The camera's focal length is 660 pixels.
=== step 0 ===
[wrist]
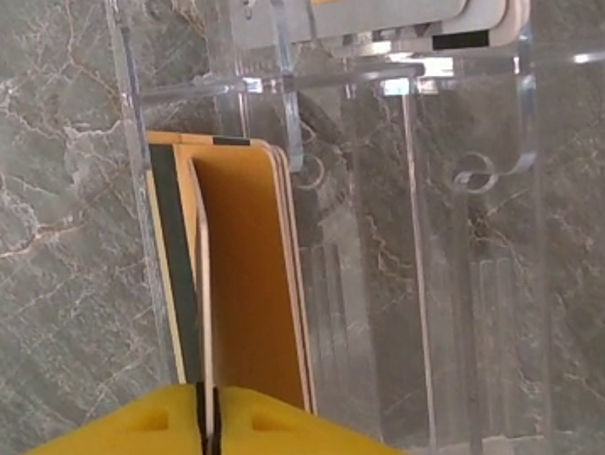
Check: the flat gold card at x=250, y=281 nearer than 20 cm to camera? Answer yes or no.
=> yes
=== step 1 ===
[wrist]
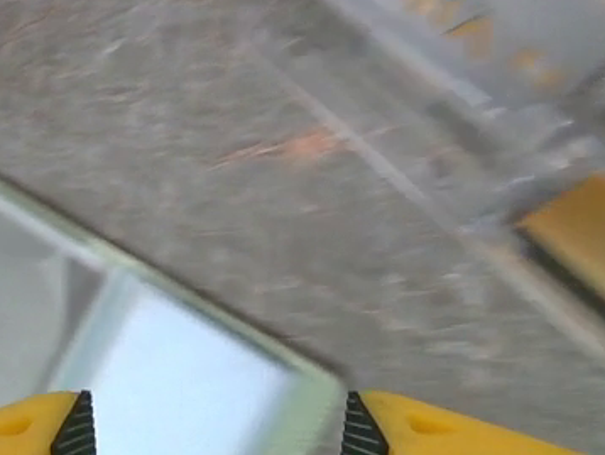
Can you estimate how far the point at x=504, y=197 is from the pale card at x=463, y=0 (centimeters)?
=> roughly 7.1 cm
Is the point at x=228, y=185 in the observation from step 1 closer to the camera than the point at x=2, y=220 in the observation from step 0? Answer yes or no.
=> no
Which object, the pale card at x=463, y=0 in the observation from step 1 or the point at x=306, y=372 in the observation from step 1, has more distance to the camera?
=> the point at x=306, y=372 in the observation from step 1
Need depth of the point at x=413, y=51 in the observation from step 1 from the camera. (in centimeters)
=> roughly 18.9 cm
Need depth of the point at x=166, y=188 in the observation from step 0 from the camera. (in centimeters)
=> roughly 13.4 cm
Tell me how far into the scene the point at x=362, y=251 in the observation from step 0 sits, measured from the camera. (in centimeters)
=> roughly 16.1 cm
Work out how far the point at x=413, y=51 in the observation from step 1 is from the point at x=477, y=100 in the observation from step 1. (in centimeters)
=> roughly 2.2 cm
